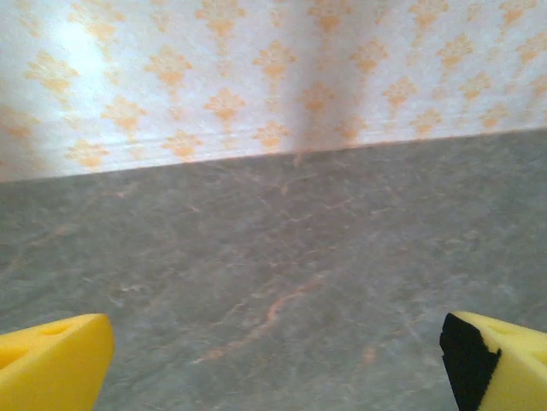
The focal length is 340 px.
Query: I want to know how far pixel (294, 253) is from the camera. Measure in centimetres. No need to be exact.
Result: 44 centimetres
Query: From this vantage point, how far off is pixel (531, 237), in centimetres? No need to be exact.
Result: 48 centimetres
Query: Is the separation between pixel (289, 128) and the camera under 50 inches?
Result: yes
